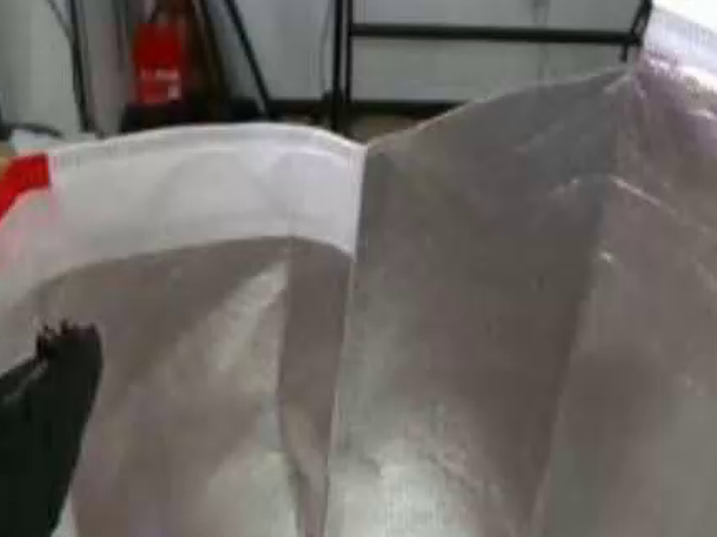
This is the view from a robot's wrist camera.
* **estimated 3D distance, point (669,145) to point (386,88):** 2.85 m
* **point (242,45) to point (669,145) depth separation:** 2.47 m
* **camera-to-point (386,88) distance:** 3.10 m
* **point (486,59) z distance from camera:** 3.10 m
